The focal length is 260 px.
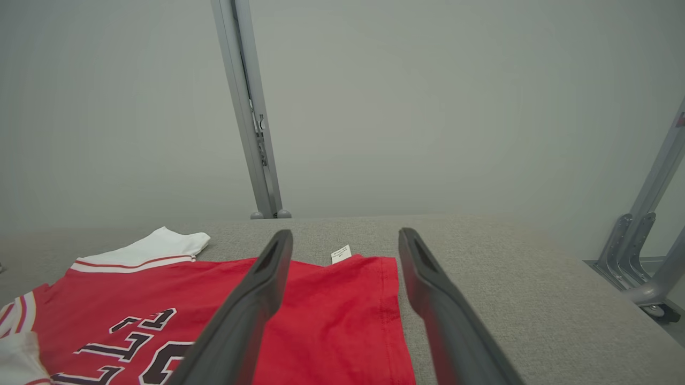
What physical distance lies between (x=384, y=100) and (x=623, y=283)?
0.842 meters

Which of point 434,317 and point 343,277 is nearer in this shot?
point 434,317

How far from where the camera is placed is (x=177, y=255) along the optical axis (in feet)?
1.095

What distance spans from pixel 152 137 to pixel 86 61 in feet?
0.714

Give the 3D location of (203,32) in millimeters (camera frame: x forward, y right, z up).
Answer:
(567, -307, 398)

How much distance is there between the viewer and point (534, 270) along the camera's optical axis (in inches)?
12.69

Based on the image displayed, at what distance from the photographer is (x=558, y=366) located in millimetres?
212

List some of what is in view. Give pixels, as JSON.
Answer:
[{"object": "label", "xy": [341, 253]}]

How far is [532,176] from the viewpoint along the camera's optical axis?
2.220ft

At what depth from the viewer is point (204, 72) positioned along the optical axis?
0.606 meters

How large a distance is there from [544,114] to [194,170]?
0.894 metres

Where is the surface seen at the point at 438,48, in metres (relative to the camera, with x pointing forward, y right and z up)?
(0.563, 0.204, 0.354)

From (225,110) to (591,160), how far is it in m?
0.921

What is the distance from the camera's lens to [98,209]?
0.800 meters

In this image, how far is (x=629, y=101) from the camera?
57.4 centimetres

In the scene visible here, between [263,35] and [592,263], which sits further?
[592,263]

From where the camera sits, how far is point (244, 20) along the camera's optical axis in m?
0.561

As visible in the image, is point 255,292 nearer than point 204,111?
Yes
